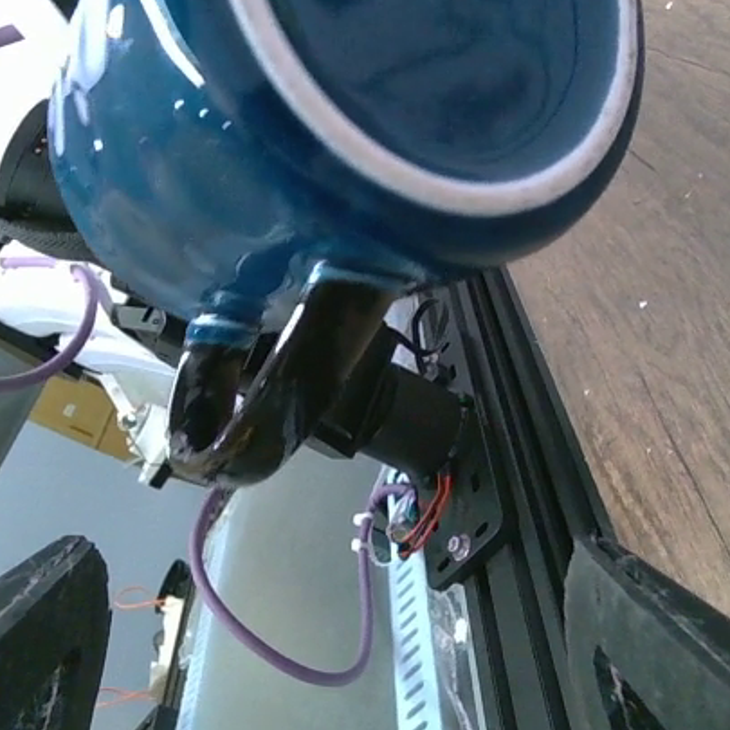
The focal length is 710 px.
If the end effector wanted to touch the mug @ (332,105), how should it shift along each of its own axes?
Head 0.0 inches to the left, 2.3 inches up and 0.7 inches forward.
